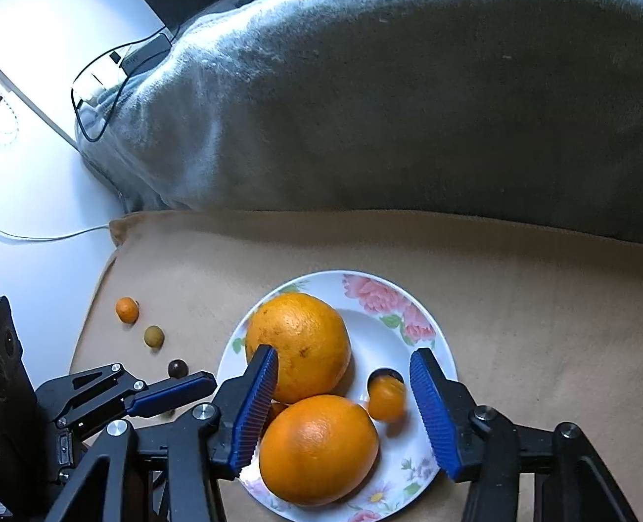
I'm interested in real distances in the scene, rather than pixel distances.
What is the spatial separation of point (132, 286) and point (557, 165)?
0.522 metres

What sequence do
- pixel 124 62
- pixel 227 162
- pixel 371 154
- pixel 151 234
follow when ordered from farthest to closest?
pixel 151 234
pixel 124 62
pixel 227 162
pixel 371 154

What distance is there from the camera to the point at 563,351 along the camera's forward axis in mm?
146

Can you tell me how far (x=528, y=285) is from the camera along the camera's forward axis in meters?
0.174

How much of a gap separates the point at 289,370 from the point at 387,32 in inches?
7.38

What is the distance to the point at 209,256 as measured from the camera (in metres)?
0.345

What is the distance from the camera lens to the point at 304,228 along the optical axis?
0.290 metres

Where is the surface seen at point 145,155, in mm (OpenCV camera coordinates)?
(-190, -115, 275)

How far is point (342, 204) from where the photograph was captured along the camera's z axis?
250 mm

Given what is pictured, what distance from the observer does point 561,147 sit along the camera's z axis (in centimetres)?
11.8

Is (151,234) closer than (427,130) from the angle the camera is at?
No

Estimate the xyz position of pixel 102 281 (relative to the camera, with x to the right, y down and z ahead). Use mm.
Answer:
(-417, 32, 470)

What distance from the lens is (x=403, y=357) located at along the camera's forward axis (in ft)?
0.610

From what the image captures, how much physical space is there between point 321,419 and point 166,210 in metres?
0.403

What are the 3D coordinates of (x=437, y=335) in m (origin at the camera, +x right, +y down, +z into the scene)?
(0.068, 0.043, 0.166)

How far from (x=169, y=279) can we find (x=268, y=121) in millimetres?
275

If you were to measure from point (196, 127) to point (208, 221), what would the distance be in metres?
0.177

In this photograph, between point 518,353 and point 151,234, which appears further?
point 151,234

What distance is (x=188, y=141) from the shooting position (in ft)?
0.788

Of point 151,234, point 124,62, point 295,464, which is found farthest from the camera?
point 151,234

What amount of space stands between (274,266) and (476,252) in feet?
0.593

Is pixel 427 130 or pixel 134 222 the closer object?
pixel 427 130

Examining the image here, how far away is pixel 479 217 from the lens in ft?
0.673
